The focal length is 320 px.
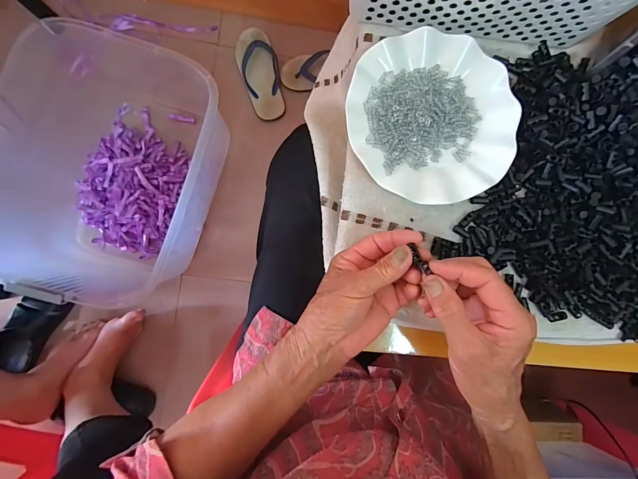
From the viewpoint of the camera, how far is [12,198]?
0.741 meters

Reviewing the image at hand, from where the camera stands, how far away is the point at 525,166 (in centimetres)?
34.4

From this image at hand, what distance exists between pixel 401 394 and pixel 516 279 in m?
0.181

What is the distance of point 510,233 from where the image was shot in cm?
34.2

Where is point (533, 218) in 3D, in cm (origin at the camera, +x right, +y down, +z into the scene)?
(23.5, -2.3, 33.8)

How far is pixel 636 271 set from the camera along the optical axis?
0.341 m

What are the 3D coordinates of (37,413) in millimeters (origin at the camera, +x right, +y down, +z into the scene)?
(-574, 353, 728)

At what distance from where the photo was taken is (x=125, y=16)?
824mm

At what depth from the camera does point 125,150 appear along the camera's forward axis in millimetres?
802

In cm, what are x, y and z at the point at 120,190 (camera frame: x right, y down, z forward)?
(-45.5, -11.6, 78.1)

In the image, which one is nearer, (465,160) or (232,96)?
(465,160)

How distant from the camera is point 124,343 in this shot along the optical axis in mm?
775

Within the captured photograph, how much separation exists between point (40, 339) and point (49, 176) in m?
0.377

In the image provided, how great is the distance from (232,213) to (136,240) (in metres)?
0.227

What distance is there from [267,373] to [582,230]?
14.19 inches

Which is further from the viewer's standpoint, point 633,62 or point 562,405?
point 562,405

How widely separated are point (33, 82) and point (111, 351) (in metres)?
0.633

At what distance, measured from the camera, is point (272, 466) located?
322 millimetres

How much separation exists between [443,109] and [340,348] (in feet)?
0.881

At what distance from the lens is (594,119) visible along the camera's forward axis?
0.314 metres

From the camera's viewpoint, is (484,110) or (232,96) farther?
(232,96)

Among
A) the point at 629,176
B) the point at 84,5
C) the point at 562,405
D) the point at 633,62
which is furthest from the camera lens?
the point at 84,5

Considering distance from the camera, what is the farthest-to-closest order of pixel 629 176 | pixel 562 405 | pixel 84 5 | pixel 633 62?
pixel 84 5
pixel 562 405
pixel 629 176
pixel 633 62
